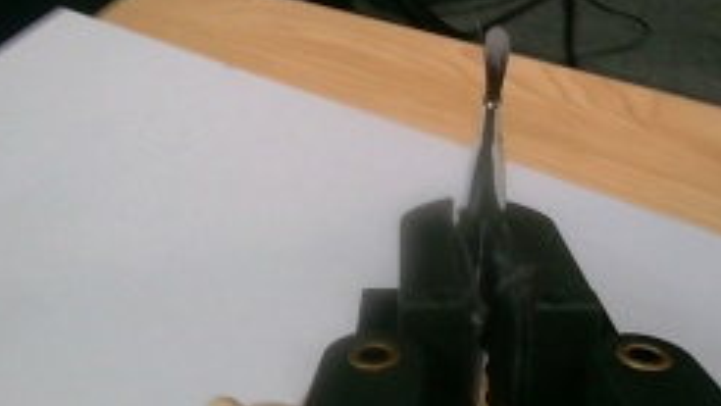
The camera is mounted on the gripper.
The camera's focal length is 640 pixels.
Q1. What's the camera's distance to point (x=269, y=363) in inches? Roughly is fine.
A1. 10

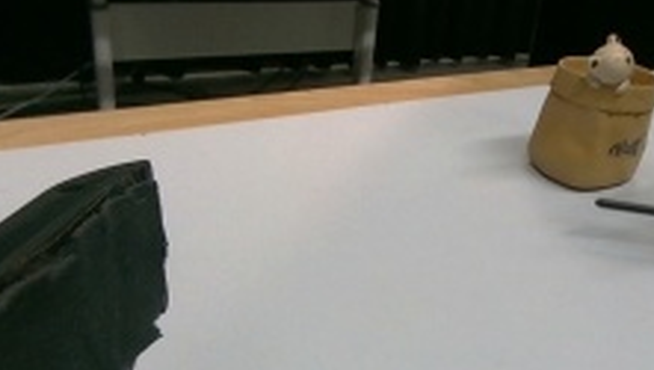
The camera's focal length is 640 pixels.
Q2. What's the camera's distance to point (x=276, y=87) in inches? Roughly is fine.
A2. 90

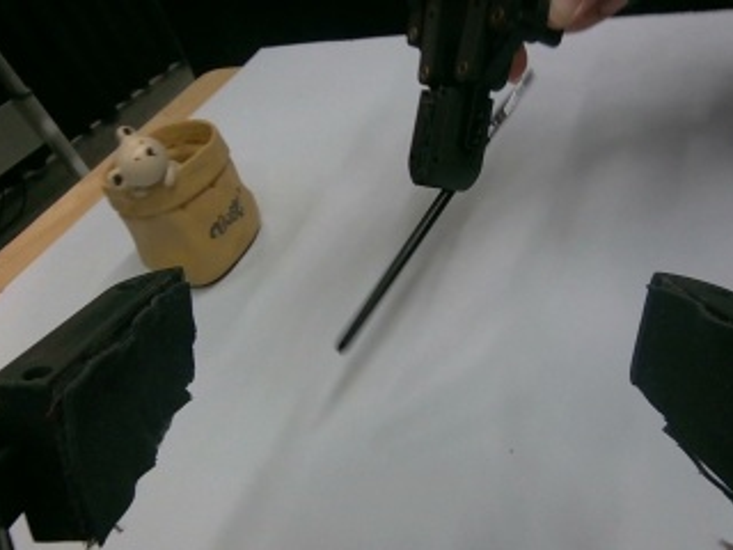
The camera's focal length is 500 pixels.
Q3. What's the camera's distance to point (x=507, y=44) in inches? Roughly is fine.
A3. 7

